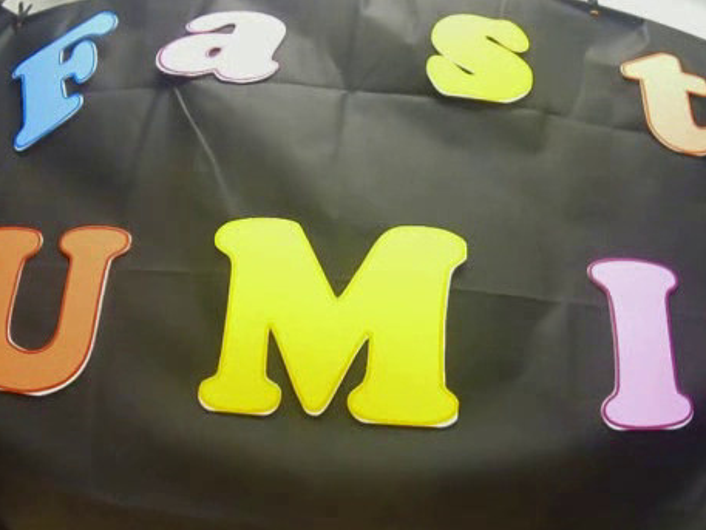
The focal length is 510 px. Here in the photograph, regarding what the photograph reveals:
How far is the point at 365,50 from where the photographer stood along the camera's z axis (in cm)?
90.5

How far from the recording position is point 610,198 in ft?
2.61

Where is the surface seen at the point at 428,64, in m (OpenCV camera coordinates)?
(0.140, -0.454, 0.896)

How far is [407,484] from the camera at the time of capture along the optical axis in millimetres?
644

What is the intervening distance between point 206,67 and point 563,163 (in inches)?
26.43

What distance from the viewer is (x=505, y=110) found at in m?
0.86

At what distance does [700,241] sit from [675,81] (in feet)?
1.55

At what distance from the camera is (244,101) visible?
84.0cm

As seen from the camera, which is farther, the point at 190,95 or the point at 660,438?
the point at 190,95

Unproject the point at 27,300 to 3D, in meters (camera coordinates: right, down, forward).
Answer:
(-0.537, 0.035, 0.695)

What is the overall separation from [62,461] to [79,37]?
3.161 feet

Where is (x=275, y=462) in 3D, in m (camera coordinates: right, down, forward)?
(-0.114, 0.318, 0.654)

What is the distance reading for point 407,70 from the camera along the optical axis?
889 millimetres

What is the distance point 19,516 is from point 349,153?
2.988 feet

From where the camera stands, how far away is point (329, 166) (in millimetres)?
808

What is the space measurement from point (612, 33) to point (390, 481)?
118.9 cm

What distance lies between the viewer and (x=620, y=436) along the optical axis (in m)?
0.65

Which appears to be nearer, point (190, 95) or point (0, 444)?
point (0, 444)

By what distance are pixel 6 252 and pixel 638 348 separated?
1072mm

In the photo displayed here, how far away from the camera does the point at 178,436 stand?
658 mm
